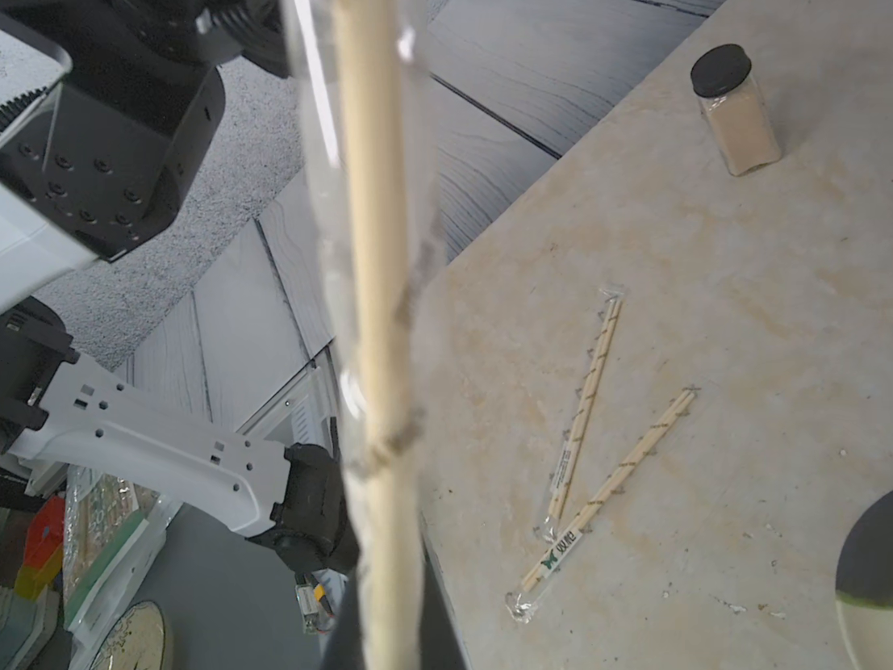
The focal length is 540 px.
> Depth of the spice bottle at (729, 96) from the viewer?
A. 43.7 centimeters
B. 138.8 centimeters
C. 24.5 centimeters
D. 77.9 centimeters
A.
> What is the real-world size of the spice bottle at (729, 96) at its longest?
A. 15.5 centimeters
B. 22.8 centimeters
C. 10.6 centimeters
C.
